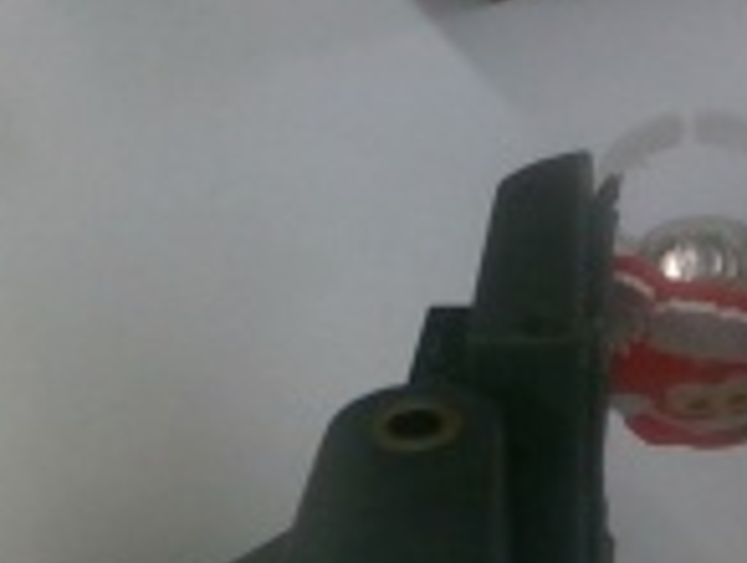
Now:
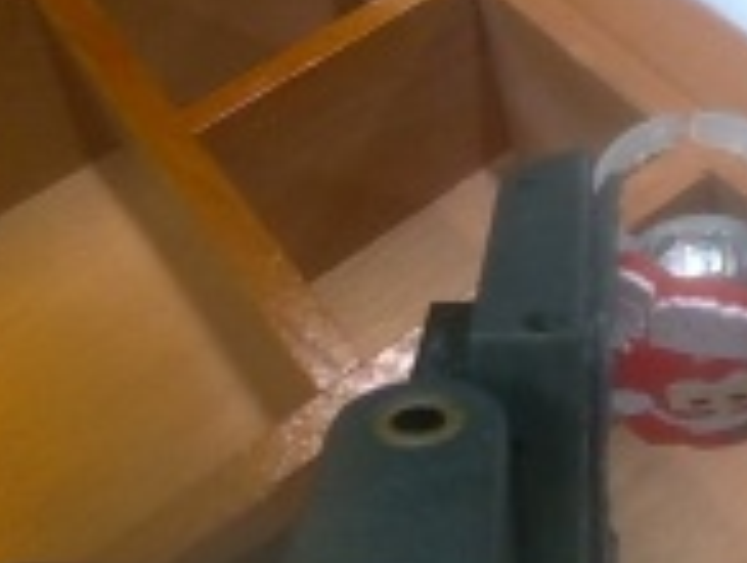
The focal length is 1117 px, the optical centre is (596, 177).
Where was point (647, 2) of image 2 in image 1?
out of view
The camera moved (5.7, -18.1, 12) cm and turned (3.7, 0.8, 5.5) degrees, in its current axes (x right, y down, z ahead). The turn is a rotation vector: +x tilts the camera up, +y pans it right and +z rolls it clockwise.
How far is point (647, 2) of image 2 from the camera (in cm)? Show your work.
In image 1: out of view, so can't triangulate
Depth ~ 19.1 cm
